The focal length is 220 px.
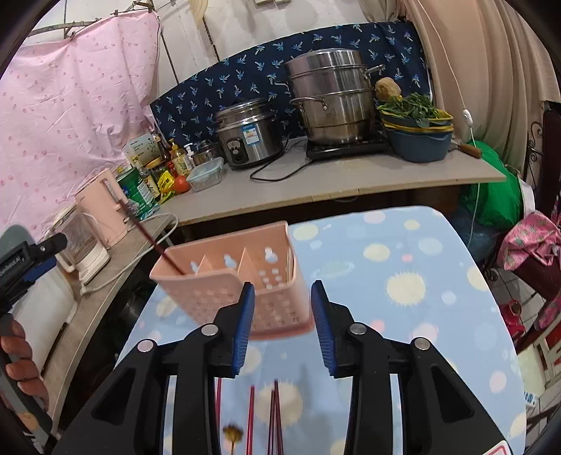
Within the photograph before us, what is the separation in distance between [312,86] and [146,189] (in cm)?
72.6

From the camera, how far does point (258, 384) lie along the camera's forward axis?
233 mm

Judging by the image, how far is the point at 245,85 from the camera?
840mm

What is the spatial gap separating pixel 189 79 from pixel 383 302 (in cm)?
122.0

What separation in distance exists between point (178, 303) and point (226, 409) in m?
0.163

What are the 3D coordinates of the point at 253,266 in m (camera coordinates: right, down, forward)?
(-0.037, 0.041, 0.282)

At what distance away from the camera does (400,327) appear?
234mm

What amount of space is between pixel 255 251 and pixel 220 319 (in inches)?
7.22

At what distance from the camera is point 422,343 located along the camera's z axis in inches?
2.47

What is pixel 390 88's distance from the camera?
1.861 feet

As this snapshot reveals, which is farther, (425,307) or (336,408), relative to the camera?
(425,307)

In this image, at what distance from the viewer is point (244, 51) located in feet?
2.367

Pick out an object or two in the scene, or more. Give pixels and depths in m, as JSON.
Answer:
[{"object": "caddy", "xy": [224, 284], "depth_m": 0.218}, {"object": "chopstick", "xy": [150, 239], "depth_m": 0.267}]

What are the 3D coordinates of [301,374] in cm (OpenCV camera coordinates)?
(2.4, 17.3, 23.0)

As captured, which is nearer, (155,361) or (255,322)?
(155,361)

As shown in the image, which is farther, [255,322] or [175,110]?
[175,110]

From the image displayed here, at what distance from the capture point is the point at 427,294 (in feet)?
0.837

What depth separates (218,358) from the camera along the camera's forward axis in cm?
6.6
